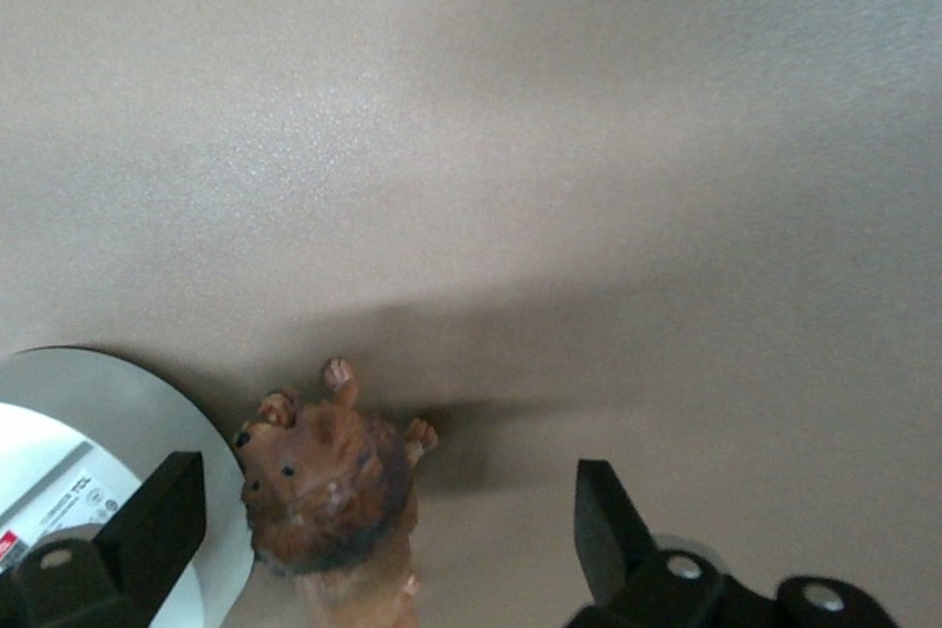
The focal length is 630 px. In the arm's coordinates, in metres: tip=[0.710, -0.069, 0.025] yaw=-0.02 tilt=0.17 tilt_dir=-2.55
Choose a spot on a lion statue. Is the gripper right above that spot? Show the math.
Lion statue: at (331, 493)
Spot straight below the gripper: (390, 495)
Error right in the image ≈ -0.003 m
Error up in the image ≈ 0.022 m
Image right, in the arm's axes = (cos(yaw), sin(yaw)) = (cos(-0.02), sin(-0.02)) = (1.000, -0.020)
Image up, in the arm's axes = (-sin(yaw), cos(yaw)) = (0.020, 1.000)
Move = error right × image right + error up × image up = -0.003 × (1.000, -0.020) + 0.022 × (0.020, 1.000) = (-0.003, 0.022) m
Target = tip + move = (0.710, -0.069) + (-0.003, 0.022) = (0.707, -0.047) m
Length of the move = √((-0.003)² + 0.022²) = 0.022 m
Lined up (within 0.02 m)? 0.022 ≥ 0.02, so no
